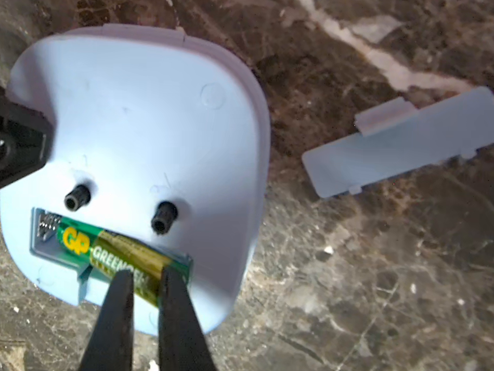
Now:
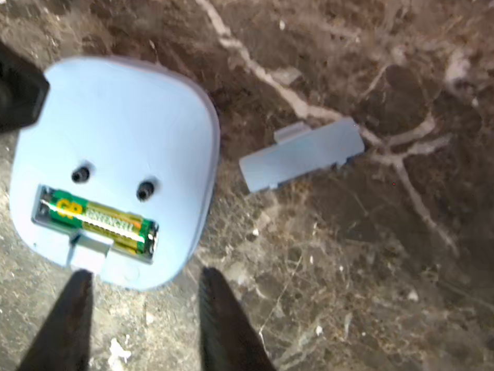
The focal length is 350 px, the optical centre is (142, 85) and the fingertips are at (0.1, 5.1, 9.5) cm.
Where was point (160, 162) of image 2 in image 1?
[185, 174]
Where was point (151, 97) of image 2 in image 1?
[166, 84]
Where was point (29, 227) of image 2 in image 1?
[28, 259]
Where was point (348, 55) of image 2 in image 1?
out of view
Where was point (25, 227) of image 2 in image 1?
[23, 259]
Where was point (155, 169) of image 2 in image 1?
[178, 185]
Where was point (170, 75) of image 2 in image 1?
[193, 49]
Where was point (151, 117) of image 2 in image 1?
[167, 114]
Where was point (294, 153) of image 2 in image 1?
[388, 145]
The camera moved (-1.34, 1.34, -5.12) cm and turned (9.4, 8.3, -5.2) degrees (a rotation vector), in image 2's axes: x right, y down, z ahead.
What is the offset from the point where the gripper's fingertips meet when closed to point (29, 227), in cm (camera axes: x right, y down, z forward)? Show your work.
In image 1: (28, 259)
Lens distortion: small
Without the rotation = (28, 259) rotated by (-9.4, -8.3, 5.2) degrees = (-69, 337)
Shift in y = 337 - 227 = 110 px
Pixels from centre = 337 - 85 = 252 px
Depth = (focal length * move down - pixels from centre * move ahead) / shift = (350 * 1.34 - 252 * (-5.12)) / 110 = (469 - (-1290.24)) / 110 = 1759.24 / 110 = 16.0 cm
Right of the camera ~ -5.2 cm
Down from the camera ~ 6.1 cm
Offset = (right, down, depth) - fingertips = (-5.2, 6.1, 16.0) - (0.1, 5.1, 9.5) = (-5.3, 1.0, 6.5) cm
Between the fingers? no
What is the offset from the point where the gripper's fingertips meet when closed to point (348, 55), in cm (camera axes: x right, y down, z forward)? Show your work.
In image 1: out of view, so can't triangulate
Estimated depth ~ 17.4 cm
Right of the camera = (x - centre x) * depth / focal length = (348 - 142) * 17.4 / 350 = 10.2 cm
Down from the camera = (y - centre y) * depth / focal length = (55 - 85) * 17.4 / 350 = -1.5 cm
Offset = (right, down, depth) - fingertips = (10.2, -1.5, 17.4) - (0.1, 5.1, 9.5) = (10.1, -6.6, 7.9) cm
Between the fingers? no
